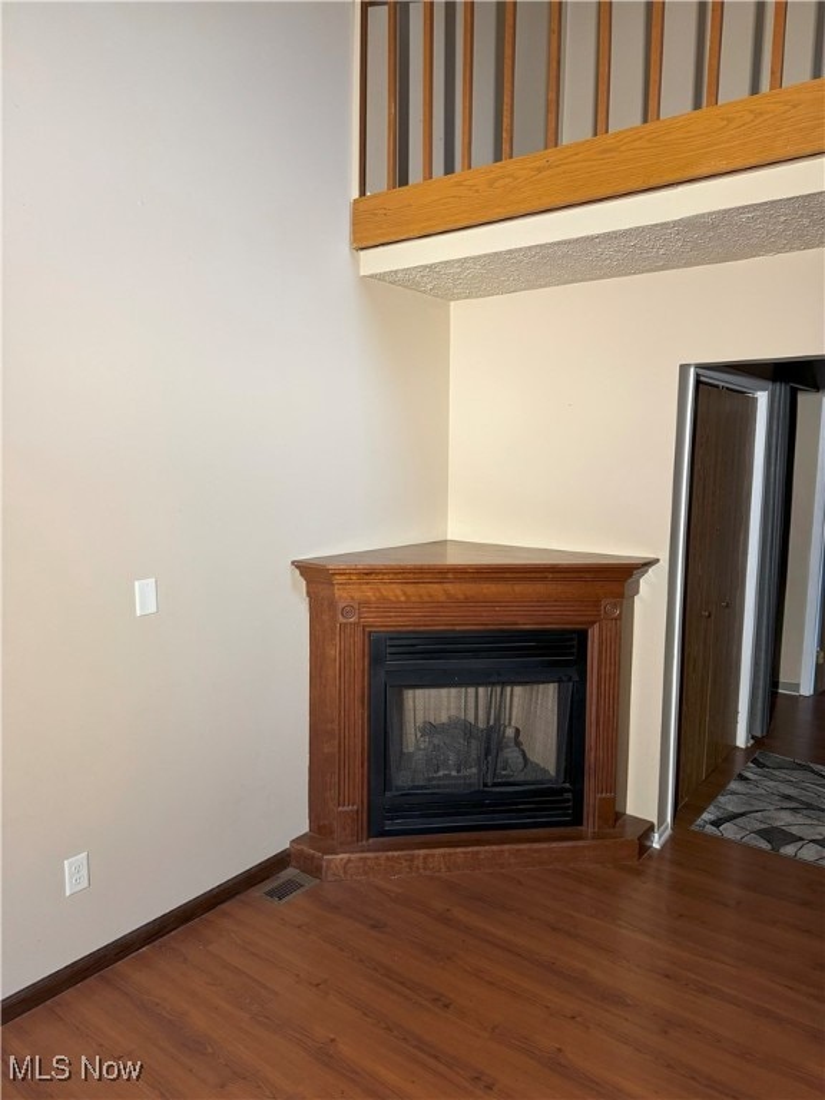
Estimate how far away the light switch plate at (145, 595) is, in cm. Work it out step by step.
Edges: (144, 579), (147, 616)
Real span: about 11.3 cm
Span in the image = sqrt((147 - 144)^2 + (616 - 579)^2) = 37 px
Focal length: about 780 px
Depth = focal length * real span / span in the image = 780 * 11.3 / 37 = 238.2 cm
